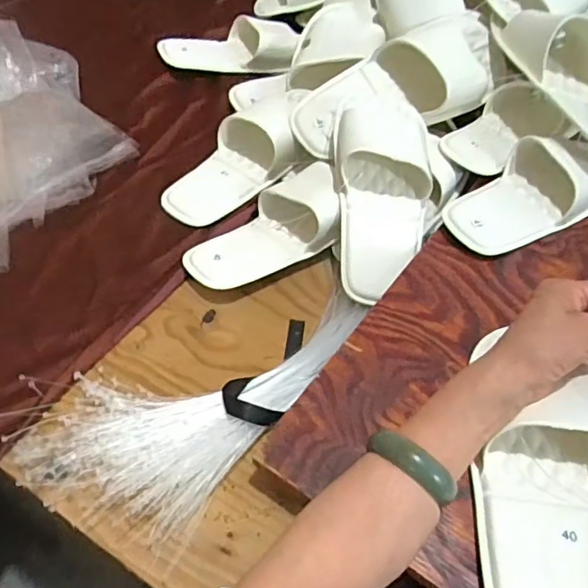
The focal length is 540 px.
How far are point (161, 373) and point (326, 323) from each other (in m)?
0.161

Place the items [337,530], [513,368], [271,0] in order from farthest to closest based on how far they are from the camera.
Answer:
[271,0], [513,368], [337,530]

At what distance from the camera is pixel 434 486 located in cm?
33.0

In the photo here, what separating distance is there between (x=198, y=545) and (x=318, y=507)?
12.6 centimetres

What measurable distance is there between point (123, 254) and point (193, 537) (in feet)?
1.013

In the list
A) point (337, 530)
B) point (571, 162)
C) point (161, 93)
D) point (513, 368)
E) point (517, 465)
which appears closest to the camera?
point (337, 530)

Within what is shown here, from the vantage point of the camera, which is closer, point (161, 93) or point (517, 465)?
point (517, 465)

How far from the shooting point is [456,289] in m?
0.500

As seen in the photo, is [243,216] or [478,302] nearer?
[478,302]

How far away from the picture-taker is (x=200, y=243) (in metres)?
0.603

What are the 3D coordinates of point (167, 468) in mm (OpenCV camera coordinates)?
(-97, 135, 418)

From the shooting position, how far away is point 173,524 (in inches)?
16.02

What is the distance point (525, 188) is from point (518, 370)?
0.304m

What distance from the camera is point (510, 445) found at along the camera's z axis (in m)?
0.388

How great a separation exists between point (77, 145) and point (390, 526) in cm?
57.2

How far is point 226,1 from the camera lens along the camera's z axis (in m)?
0.958

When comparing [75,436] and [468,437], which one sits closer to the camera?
[468,437]

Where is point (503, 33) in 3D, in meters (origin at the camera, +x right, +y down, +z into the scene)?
(0.243, -0.298, 0.638)

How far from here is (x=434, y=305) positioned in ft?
1.592

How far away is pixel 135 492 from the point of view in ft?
1.343

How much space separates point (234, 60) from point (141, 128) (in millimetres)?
187

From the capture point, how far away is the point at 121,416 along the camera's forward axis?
451 millimetres

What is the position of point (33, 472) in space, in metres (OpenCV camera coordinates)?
(-0.200, 0.138, 0.423)
